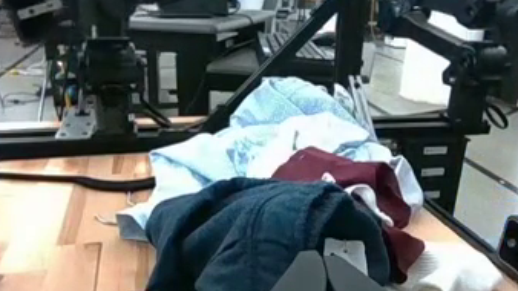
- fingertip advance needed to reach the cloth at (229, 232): 0.230 meters
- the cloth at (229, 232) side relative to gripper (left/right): left
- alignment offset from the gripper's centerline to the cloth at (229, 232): left by 0.044 meters / down by 0.096 meters
